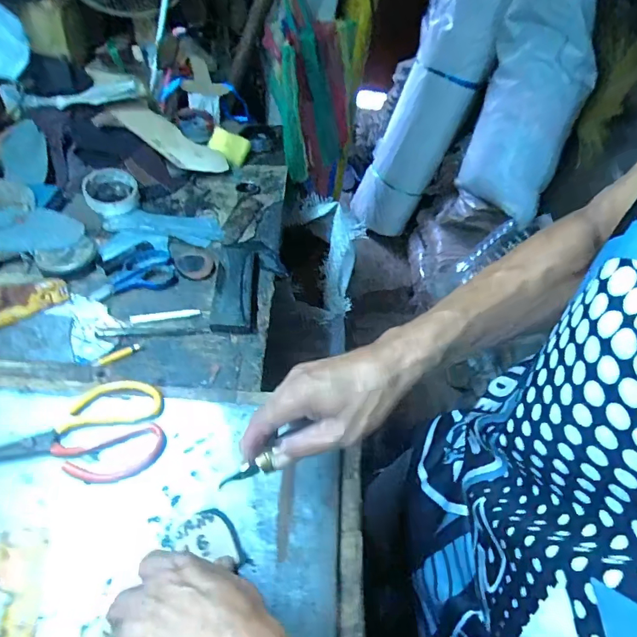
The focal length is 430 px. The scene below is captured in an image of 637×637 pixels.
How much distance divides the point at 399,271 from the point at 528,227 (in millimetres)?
545

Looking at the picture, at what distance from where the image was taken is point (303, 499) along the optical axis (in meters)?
0.39

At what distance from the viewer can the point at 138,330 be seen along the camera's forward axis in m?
0.54

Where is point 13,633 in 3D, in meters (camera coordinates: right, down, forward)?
(-0.228, 0.236, 0.323)

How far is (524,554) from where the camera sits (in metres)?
0.25

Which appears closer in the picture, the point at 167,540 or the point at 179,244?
the point at 167,540

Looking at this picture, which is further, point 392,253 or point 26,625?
point 392,253

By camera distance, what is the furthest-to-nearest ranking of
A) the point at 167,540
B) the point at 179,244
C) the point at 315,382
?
the point at 179,244
the point at 167,540
the point at 315,382

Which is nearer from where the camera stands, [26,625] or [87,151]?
[26,625]

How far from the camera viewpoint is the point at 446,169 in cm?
193.5

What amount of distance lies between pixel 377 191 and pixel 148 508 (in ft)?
5.90

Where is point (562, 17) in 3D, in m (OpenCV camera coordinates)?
(0.766, -0.945, 1.358)

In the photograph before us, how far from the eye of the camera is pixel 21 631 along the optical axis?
1.063ft

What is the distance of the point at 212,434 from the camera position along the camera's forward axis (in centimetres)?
42.6

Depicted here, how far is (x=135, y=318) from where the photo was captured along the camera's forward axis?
0.55m

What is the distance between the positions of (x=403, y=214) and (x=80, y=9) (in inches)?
57.66

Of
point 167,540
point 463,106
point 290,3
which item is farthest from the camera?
point 463,106

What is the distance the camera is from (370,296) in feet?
5.94

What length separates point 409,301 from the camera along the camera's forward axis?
1843 millimetres

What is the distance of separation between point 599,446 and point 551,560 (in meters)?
0.07

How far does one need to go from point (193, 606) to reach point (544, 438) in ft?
0.74

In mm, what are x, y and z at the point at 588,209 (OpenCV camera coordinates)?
(232, -94, 371)

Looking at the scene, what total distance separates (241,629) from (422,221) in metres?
2.03
